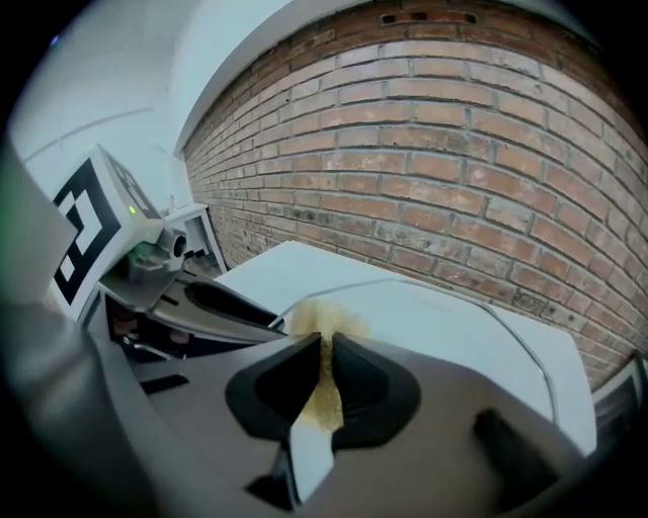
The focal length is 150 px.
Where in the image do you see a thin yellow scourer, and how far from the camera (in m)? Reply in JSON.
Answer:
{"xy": [326, 322], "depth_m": 0.121}

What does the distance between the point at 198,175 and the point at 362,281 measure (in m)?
1.727

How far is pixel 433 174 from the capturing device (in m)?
0.265

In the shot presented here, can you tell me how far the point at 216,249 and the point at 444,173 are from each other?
1817mm

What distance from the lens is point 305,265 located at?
1.105 ft

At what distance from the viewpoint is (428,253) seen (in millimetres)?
345

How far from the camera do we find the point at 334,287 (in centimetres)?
27.4

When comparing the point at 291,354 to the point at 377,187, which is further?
the point at 377,187

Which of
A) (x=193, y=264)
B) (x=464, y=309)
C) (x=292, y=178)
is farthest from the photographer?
(x=193, y=264)

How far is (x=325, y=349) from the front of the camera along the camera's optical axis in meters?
0.107

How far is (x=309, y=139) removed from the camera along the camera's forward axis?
15.44 inches

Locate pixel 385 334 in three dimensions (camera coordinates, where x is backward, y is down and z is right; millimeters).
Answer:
(-191, 104, 81)

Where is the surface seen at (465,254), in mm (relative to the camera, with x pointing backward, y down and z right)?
(-289, -10, 328)

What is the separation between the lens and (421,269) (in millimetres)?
372

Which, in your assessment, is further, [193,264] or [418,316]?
[193,264]

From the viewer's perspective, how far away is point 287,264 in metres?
0.339

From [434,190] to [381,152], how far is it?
15.2cm

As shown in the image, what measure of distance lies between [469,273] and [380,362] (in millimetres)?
403
